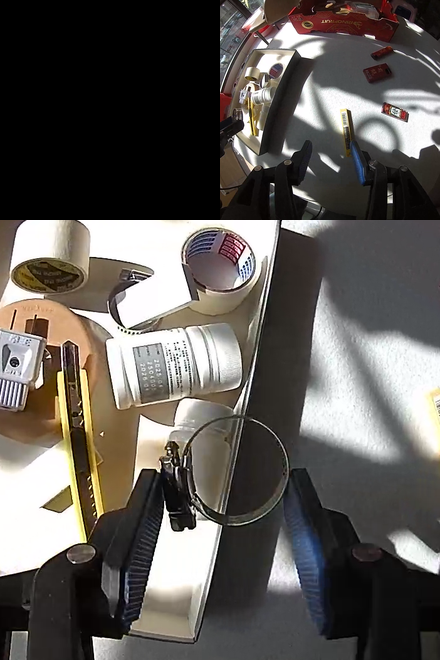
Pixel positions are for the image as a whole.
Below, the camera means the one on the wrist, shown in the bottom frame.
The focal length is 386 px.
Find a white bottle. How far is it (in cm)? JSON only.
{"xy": [176, 367], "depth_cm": 19.4}
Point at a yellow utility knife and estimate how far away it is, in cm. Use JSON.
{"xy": [79, 446], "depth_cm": 19.4}
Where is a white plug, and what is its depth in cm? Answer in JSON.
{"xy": [13, 364], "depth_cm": 18.3}
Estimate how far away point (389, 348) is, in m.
0.27
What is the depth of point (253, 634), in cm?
21.1
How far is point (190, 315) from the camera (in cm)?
24.2
